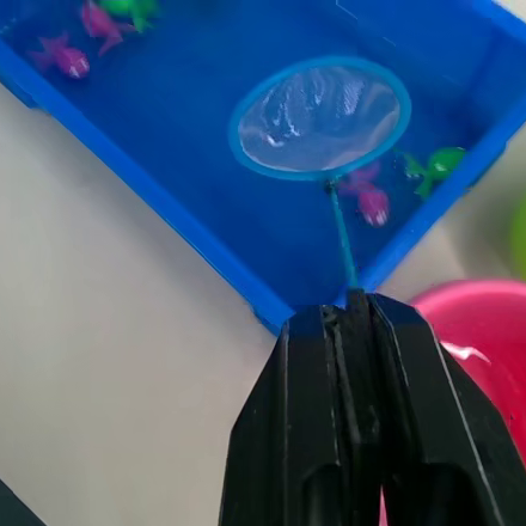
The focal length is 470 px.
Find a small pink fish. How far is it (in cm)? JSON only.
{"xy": [71, 59], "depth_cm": 28.9}
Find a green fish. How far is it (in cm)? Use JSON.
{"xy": [445, 154], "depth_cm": 26.6}
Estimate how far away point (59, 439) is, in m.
0.26
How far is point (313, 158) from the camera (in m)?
0.20
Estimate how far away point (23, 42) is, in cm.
28.5
